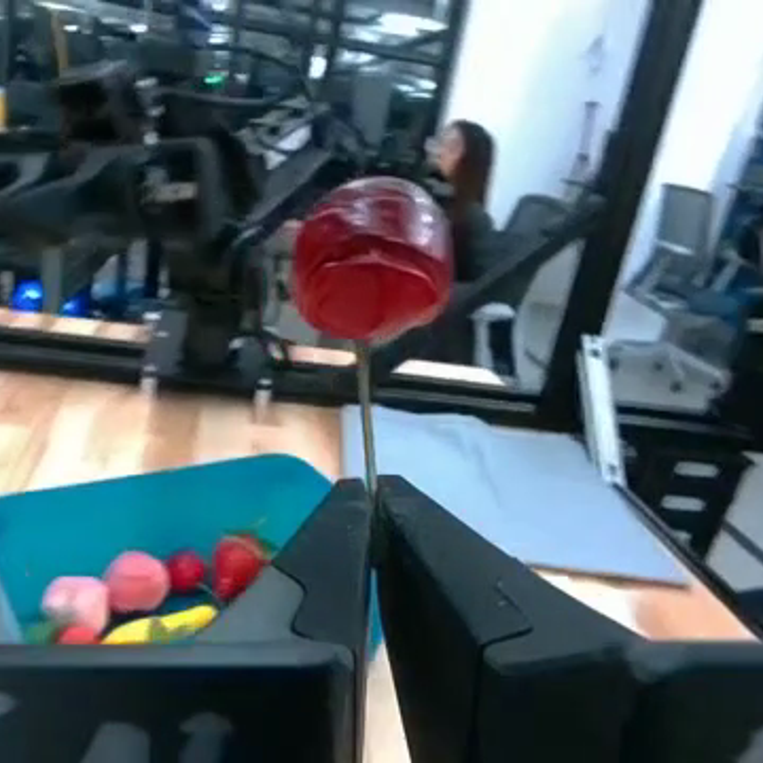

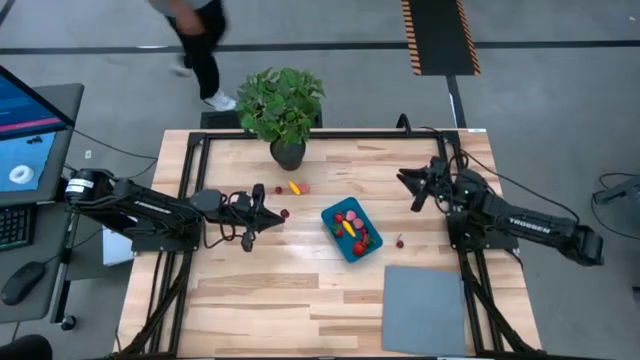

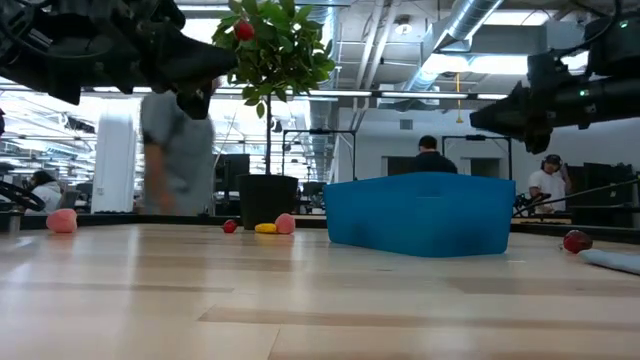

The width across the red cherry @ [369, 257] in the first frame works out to 2.3 centimeters.
